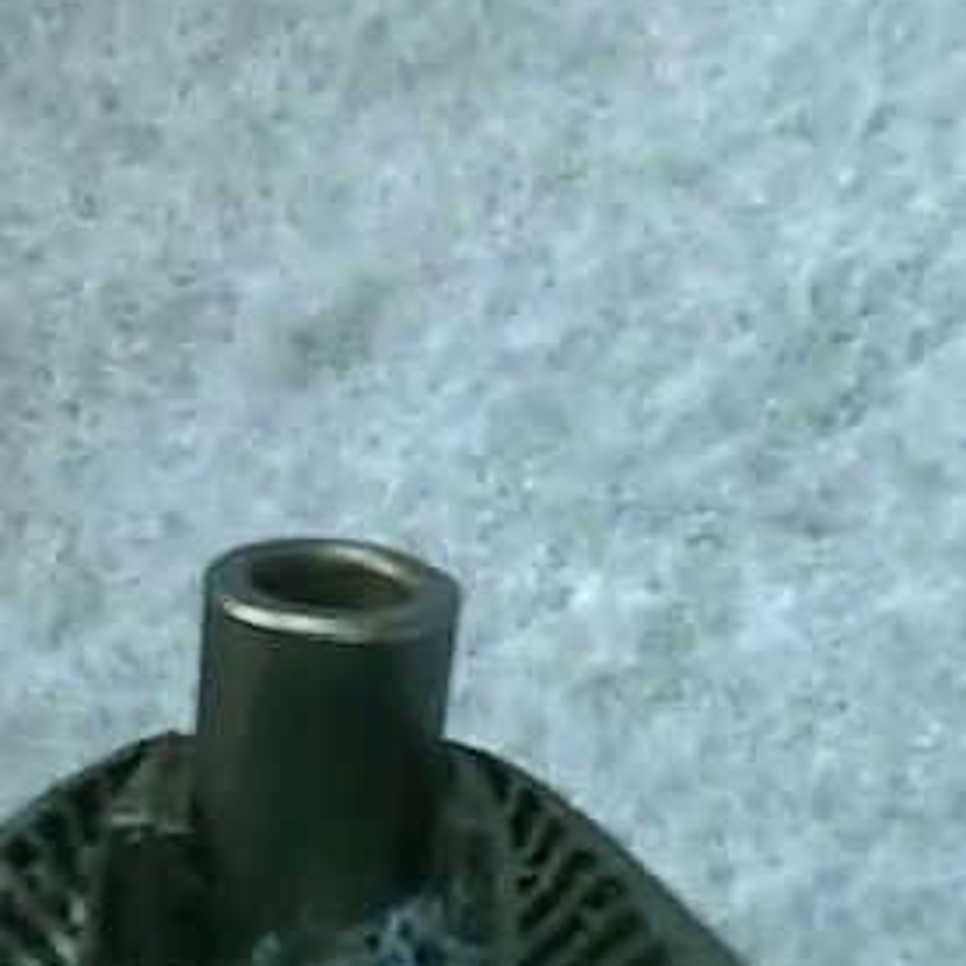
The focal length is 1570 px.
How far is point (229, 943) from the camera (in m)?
0.11
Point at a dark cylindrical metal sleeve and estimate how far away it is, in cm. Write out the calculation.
Pixel: (330, 638)
Edges: (198, 794), (439, 806)
Apparent size = √((439 − 198)² + (806 − 794)²) = 241 px
True size ≈ 1.7 cm
Distance from the camera = focal length × true size / apparent size = 1570 × 1.7 / 241 = 11.1 cm
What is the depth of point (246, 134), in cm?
17.9
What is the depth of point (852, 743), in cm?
14.5
